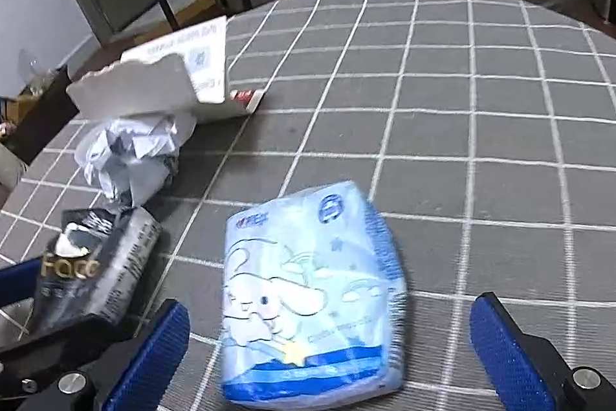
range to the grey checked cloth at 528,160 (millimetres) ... 158
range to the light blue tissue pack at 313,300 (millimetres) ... 123
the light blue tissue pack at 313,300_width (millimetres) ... 61
